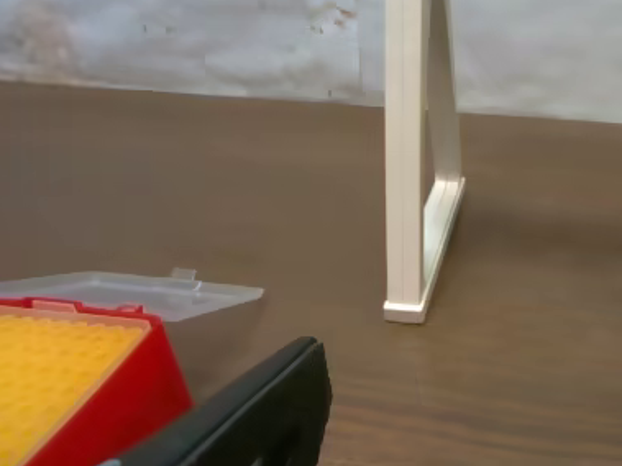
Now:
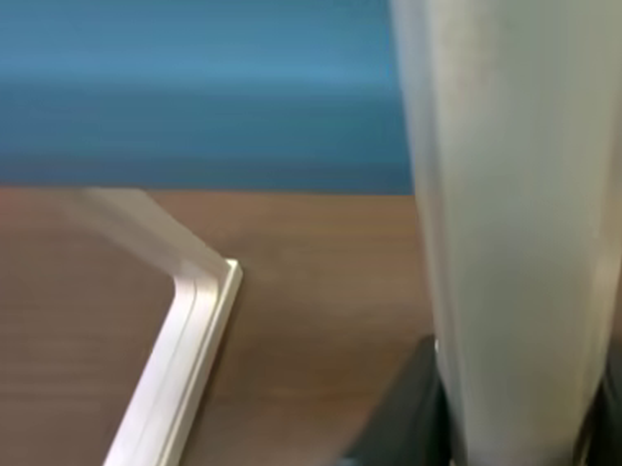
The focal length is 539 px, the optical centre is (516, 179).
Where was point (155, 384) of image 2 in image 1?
[433, 215]
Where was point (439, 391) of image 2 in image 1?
on the gripper
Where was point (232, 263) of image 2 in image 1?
[464, 179]
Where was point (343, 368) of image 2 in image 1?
[538, 230]
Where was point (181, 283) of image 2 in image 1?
[442, 176]
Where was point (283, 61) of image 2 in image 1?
out of view
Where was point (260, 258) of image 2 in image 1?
[477, 182]
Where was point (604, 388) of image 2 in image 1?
on the gripper
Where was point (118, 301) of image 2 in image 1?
hidden
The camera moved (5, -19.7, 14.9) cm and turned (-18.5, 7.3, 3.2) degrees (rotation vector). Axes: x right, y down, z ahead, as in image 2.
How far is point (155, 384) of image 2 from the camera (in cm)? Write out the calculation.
Match in image 1: (433, 215)
Lens distortion: small
Without the rotation = (433, 215) rotated by (18.5, -7.3, -3.2) degrees = (354, 43)
Shift in y = 43 - 384 = -341 px
Pixels from centre = 43 - 179 = -136 px
Depth = (focal length × move down - pixels from centre × move ahead) / shift = (539 × (-19.7) - (-136) × 14.9) / (-341) = (-10618.3 - (-2026.4)) / (-341) = -8591.9 / (-341) = 25.2 cm
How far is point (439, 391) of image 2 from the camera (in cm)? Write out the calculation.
Match in image 1: it moves with the camera, so can't triangulate
Depth ≈ 8.4 cm
